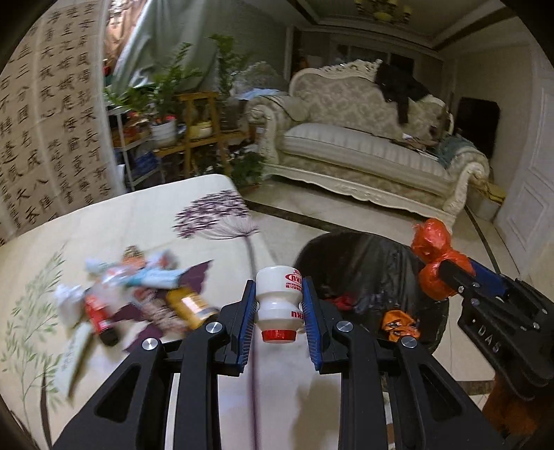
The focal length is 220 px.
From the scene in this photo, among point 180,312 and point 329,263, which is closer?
point 180,312

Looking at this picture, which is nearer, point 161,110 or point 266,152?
point 161,110

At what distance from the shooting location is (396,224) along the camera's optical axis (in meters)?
1.387

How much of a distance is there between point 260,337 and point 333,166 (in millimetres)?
1438

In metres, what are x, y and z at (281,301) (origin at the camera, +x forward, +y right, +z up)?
(0.102, 0.002, -0.038)

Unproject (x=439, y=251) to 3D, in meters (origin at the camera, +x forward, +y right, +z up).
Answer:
(0.156, 0.150, -0.022)

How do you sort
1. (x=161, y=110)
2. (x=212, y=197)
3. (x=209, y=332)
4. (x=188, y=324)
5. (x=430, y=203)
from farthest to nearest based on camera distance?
(x=430, y=203)
(x=161, y=110)
(x=212, y=197)
(x=188, y=324)
(x=209, y=332)

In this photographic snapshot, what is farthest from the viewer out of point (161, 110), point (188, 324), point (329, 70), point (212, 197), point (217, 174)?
point (329, 70)

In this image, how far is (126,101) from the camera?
80.9 centimetres

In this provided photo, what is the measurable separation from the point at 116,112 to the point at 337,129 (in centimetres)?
149.1

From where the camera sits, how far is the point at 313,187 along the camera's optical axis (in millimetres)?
1717

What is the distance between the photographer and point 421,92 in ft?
4.628

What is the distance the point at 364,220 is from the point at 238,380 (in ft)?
4.666

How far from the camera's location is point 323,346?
0.070 meters

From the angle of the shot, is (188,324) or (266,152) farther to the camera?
(266,152)

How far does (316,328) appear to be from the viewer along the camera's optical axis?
7.8 centimetres

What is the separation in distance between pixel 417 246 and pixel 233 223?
8.79 inches

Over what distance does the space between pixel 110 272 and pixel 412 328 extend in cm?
41.8

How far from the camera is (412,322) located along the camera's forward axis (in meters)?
0.267

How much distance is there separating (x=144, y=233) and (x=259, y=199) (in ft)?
4.248

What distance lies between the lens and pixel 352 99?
164.2 centimetres

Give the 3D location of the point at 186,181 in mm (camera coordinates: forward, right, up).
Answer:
(385, -176, 86)

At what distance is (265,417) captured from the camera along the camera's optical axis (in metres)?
0.106
